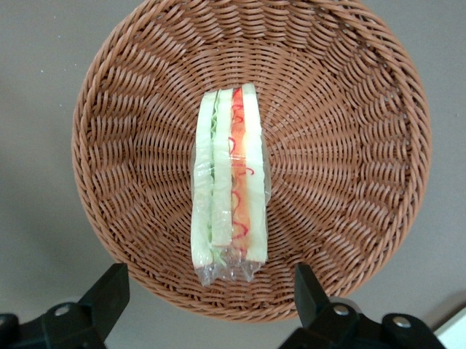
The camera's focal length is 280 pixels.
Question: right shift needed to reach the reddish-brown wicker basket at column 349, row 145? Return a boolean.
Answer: true

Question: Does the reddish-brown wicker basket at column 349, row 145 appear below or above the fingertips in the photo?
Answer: above

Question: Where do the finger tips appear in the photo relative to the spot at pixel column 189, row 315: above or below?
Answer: above

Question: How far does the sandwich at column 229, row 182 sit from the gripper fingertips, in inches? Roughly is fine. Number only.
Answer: 2

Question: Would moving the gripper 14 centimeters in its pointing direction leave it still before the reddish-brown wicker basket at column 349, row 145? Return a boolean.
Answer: false

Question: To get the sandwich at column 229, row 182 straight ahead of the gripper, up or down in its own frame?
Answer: up

